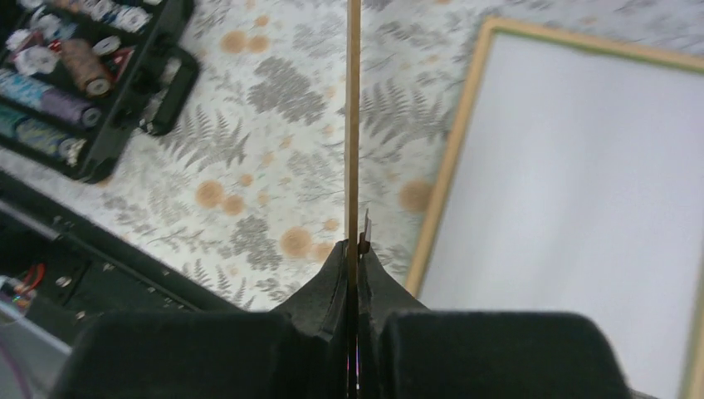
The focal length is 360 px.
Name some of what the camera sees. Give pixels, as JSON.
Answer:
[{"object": "board", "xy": [354, 125]}]

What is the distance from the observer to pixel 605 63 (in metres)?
0.475

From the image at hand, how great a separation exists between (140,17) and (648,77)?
2.328 ft

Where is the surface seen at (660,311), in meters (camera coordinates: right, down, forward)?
(0.358, 0.126, 0.417)

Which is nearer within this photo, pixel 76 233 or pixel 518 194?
pixel 518 194

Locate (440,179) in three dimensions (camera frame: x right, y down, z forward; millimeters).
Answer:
(109, -31, 461)

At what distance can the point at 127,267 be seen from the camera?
0.504 m

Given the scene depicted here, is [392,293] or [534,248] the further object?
[534,248]

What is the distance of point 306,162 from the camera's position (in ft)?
1.641

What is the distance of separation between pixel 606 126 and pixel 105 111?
67.5 cm

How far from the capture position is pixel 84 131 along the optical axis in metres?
0.494

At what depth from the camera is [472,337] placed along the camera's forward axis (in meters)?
0.031

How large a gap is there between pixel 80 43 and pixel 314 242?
42.2cm

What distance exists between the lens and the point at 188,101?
0.540 metres

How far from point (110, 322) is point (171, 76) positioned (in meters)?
0.589

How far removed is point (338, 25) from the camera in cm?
53.3

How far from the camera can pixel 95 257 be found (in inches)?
20.18

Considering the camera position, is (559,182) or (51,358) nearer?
(559,182)
